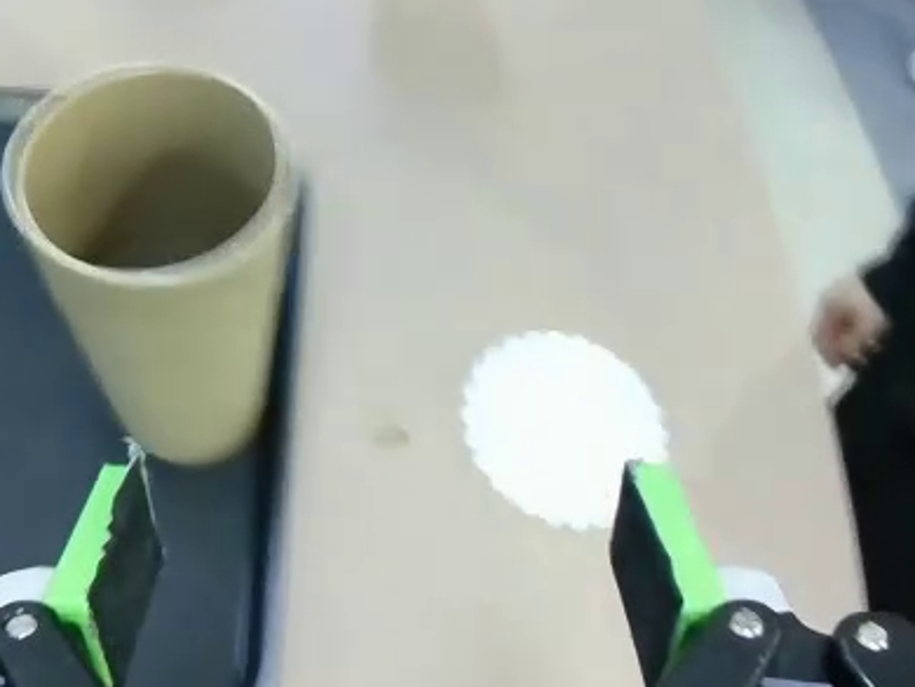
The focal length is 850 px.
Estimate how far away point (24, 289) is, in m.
0.396
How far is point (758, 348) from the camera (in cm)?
42.9
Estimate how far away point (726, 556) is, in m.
0.356
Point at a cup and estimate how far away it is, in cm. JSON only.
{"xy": [151, 184], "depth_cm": 30.9}
